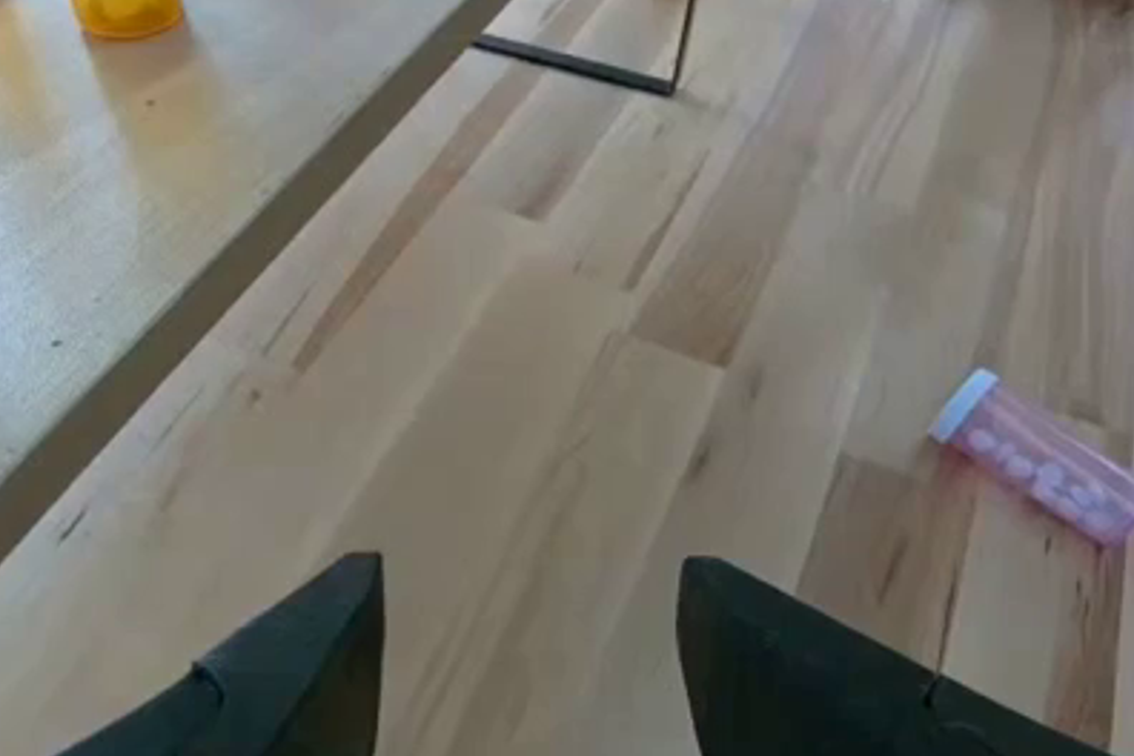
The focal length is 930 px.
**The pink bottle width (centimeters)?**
Roughly 2.2 cm.

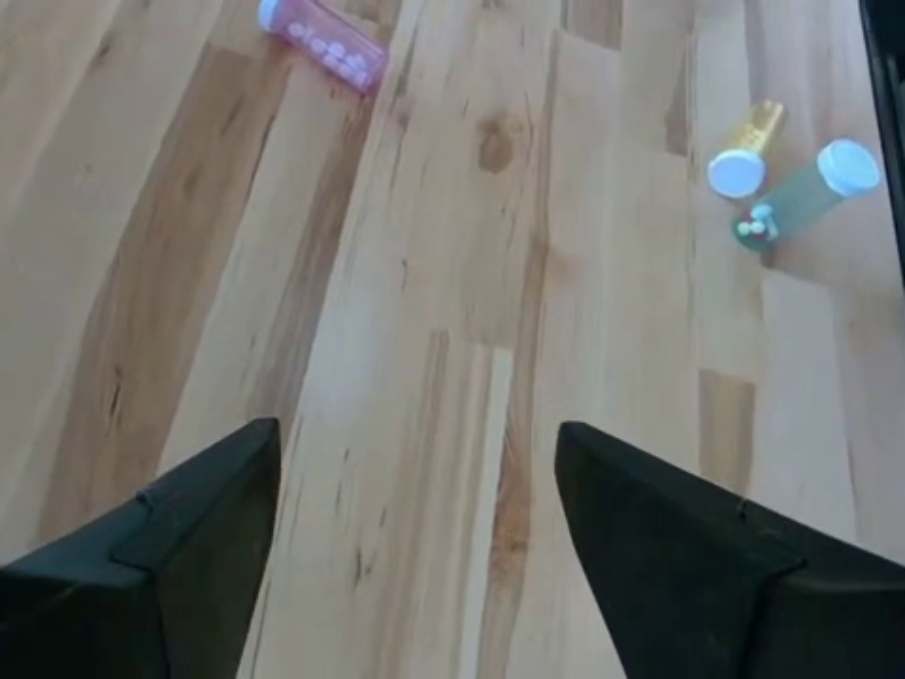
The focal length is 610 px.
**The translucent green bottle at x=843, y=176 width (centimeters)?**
Roughly 2.5 cm.

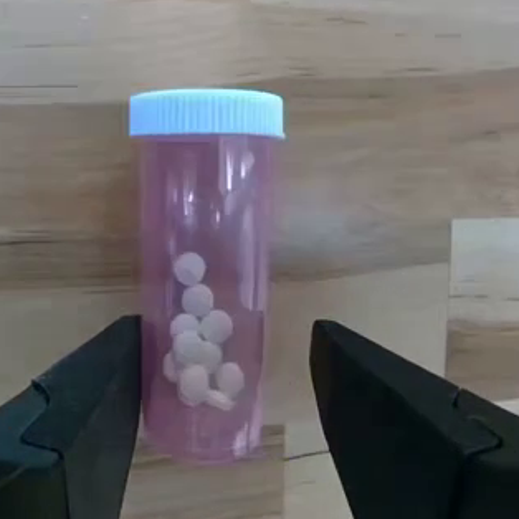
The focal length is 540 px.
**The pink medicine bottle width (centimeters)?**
Roughly 2.4 cm.

